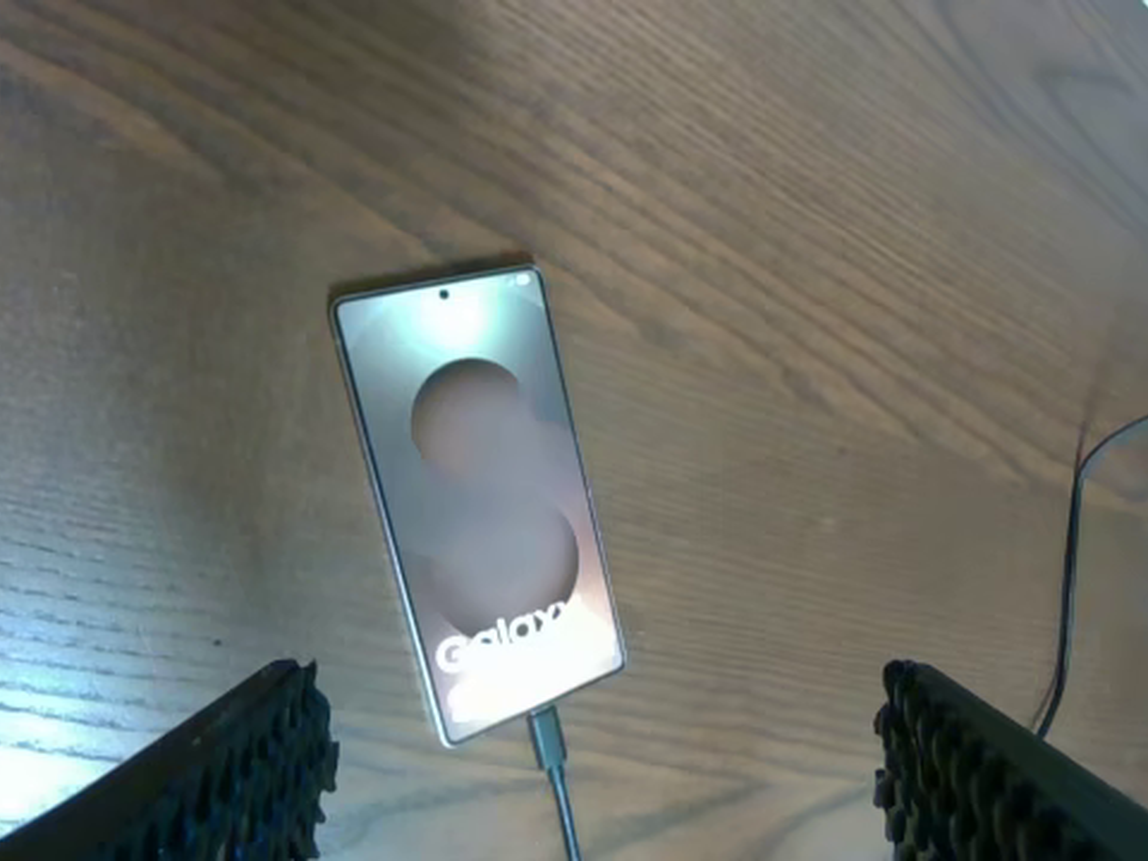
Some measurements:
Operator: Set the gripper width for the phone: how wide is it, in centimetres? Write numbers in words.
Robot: Eight centimetres.
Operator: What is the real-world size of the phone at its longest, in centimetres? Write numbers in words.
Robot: Sixteen centimetres.
